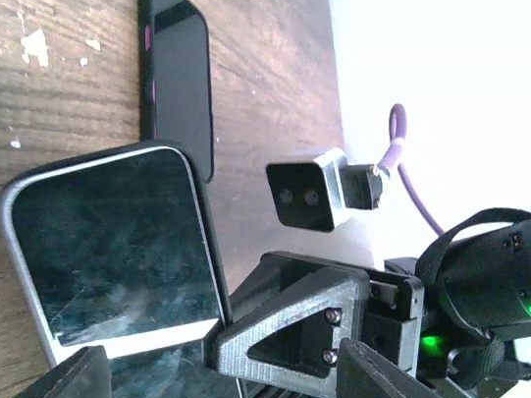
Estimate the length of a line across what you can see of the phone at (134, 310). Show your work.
Actual span ≈ 7.3 cm
Edges: (38, 332), (224, 290)
Span in pixels = √((224 - 38)² + (332 - 290)²) = 191 px
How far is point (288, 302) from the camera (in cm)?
18.2
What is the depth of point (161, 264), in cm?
14.8
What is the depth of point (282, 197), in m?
0.224
